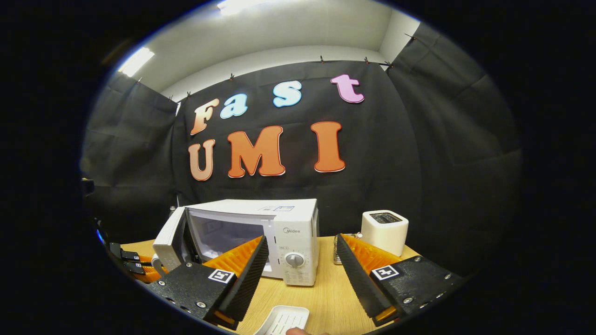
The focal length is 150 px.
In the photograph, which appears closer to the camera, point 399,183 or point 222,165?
point 399,183

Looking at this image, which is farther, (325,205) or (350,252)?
(325,205)

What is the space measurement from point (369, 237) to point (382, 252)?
15.29 inches

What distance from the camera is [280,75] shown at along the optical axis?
84.9 centimetres

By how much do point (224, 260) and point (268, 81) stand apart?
111.7 centimetres

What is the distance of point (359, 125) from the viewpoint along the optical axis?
2.425ft

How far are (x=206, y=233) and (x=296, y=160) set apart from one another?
0.579m

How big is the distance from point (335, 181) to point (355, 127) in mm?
351

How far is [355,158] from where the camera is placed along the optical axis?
730mm

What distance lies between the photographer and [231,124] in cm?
85.2

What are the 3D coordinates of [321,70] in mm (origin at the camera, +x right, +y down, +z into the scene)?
(148, -790, 810)

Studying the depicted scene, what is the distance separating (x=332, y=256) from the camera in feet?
1.509

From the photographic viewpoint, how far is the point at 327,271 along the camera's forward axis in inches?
14.08

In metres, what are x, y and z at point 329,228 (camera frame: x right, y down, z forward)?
(0.155, 0.339, 0.719)

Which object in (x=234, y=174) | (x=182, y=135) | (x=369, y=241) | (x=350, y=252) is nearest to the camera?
(x=350, y=252)

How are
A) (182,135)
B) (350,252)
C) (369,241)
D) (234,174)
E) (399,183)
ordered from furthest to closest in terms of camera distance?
(182,135), (234,174), (399,183), (369,241), (350,252)

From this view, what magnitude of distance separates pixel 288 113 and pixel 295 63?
0.555 meters

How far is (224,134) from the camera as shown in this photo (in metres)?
0.852

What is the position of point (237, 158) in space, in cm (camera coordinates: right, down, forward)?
(-36.6, -8.1, 81.7)

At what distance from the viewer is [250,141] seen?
2.670 ft

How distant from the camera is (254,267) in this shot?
95mm

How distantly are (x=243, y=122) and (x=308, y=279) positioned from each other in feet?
3.051
